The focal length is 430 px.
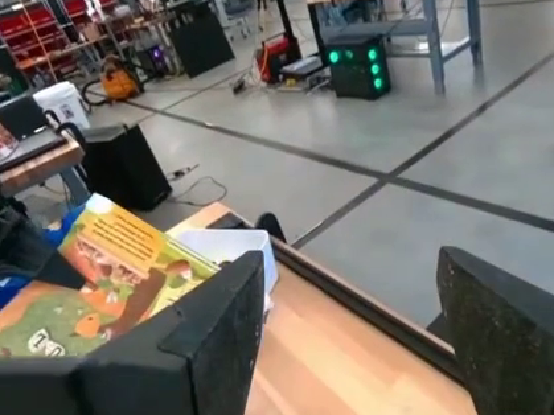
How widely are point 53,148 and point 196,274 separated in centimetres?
191.5

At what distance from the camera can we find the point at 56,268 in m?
0.395

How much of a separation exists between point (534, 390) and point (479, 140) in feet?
9.269

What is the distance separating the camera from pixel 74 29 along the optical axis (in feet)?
18.855

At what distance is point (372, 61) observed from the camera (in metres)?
3.485

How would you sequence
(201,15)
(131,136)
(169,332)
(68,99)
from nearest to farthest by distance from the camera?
1. (169,332)
2. (131,136)
3. (68,99)
4. (201,15)

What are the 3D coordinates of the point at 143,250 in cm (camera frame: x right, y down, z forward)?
(-12.4, 4.0, 41.2)

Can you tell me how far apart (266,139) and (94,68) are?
3.908m

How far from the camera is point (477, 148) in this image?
2.511 meters

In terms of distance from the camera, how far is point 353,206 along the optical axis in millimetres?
2405

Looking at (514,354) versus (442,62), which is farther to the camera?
(442,62)

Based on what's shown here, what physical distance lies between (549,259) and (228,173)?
2249mm

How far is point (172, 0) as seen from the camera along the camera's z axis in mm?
6015

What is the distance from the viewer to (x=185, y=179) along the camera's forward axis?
347.0 centimetres

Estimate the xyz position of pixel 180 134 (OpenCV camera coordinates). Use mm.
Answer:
(-989, -759, 4508)

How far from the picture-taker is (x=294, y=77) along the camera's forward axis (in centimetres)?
469.8

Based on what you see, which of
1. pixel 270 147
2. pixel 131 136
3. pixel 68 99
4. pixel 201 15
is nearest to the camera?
pixel 131 136

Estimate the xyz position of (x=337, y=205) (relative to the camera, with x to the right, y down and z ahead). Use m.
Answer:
(0.353, -0.012, 2.465)

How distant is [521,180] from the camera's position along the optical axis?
6.995 feet

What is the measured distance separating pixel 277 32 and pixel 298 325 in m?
5.584

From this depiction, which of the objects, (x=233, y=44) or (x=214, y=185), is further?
(x=233, y=44)

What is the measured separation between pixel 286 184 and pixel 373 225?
84.5 cm
